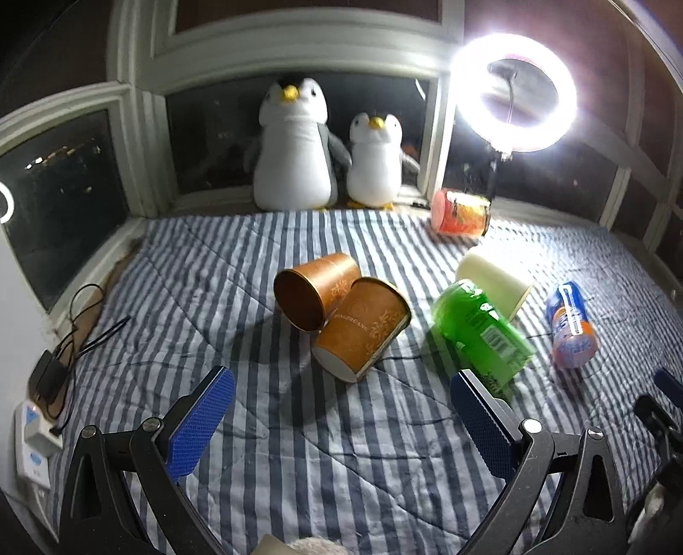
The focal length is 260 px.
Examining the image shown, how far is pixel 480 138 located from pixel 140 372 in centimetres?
79.2

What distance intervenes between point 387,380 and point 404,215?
366 millimetres

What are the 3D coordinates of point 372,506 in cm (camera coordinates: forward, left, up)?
(15.8, -2.4, -17.3)

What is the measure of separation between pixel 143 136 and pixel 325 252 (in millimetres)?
557

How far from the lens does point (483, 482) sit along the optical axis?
163 millimetres

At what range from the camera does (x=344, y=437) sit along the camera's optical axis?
205 mm

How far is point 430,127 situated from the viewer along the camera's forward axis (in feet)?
1.68

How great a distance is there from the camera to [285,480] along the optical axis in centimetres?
17.2

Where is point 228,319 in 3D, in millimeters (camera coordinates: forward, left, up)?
(300, 140, -35)

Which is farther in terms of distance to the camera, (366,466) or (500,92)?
(500,92)

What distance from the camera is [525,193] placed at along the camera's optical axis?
64.9 cm

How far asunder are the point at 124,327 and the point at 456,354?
1.445ft

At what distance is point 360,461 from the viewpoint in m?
0.19

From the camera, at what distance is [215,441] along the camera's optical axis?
19.0 centimetres

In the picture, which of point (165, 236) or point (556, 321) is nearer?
point (556, 321)

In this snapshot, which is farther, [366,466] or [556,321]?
[556,321]

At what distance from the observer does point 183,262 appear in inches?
15.04

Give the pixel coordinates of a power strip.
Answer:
[32,448]
